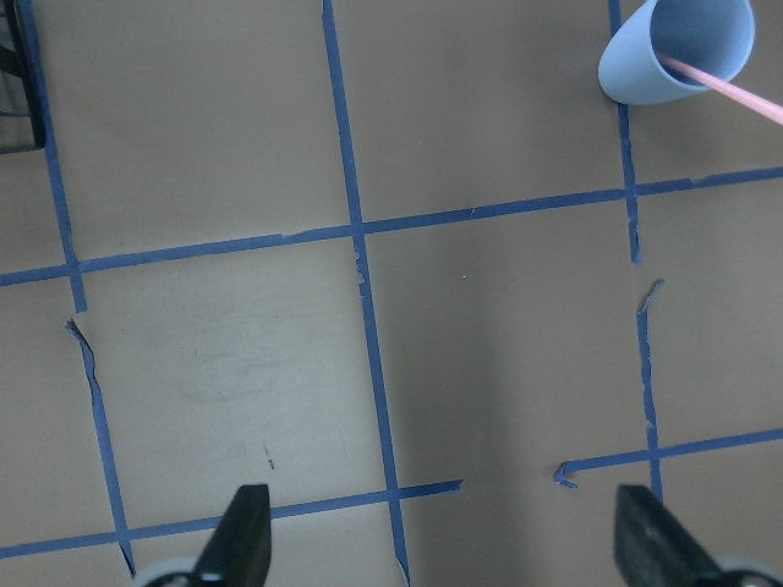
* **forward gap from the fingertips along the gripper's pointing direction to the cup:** 26.9 cm
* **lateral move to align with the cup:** Right: 16.7 cm
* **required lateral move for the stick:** Right
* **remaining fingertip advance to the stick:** 23.5 cm
